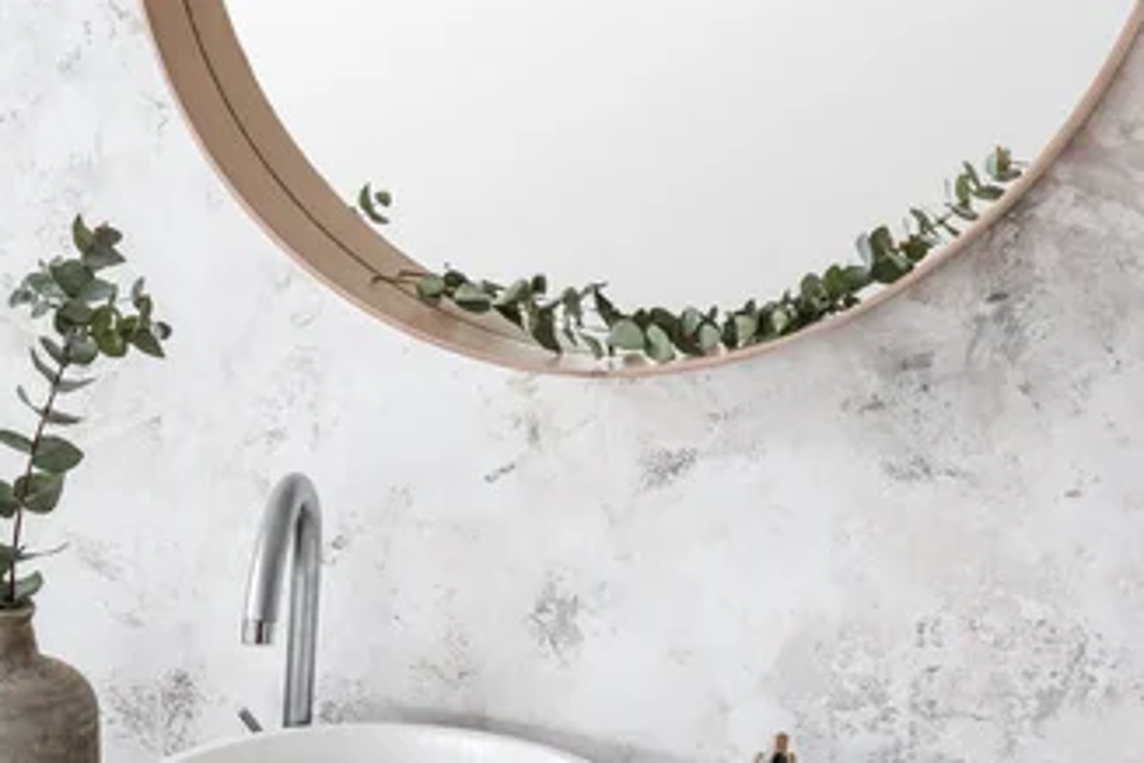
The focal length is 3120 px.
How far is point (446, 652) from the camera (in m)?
2.291
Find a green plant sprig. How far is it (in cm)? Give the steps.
Position in the image: (701, 323)
Edges: (386, 281), (1002, 197)
Size in pixels = √((1002 - 386)² + (281 - 197)²) = 622 px
True size ≈ 42.3 cm
Distance = focal length × true size / size in pixels = 3120 × 42.3 / 622 = 212.2 cm
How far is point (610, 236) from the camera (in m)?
2.159
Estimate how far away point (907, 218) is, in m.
2.069
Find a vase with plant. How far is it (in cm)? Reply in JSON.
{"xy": [8, 684], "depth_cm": 218.6}
